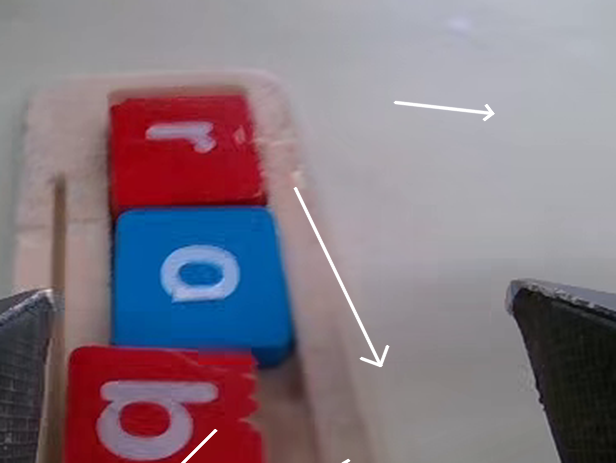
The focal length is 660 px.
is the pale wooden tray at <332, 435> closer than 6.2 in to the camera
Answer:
yep
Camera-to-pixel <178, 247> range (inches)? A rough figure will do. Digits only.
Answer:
5
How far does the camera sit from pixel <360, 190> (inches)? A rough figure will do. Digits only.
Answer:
6
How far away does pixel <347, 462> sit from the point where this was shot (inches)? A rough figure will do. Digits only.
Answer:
4
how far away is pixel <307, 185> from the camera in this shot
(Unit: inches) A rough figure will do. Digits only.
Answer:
6
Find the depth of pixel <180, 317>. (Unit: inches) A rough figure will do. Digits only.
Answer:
5
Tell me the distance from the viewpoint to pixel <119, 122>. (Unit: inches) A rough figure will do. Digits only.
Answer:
6
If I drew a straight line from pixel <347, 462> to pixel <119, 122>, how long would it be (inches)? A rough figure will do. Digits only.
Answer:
3
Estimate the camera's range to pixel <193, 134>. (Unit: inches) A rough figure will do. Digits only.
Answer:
6
